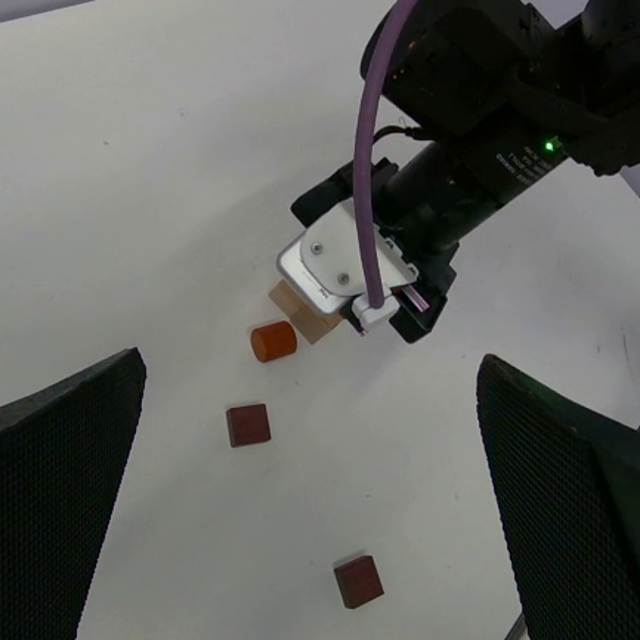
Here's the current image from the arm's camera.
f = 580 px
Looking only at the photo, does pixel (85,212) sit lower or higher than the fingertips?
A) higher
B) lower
A) higher
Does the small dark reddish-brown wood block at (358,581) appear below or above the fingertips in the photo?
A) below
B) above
A) below
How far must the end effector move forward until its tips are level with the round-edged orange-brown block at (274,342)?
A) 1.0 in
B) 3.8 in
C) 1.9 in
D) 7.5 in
D) 7.5 in
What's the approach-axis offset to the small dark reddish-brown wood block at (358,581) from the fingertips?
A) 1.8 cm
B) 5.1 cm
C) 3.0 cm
C) 3.0 cm
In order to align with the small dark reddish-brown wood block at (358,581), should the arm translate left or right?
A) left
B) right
B) right
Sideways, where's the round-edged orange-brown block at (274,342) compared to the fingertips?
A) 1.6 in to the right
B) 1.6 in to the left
B) 1.6 in to the left
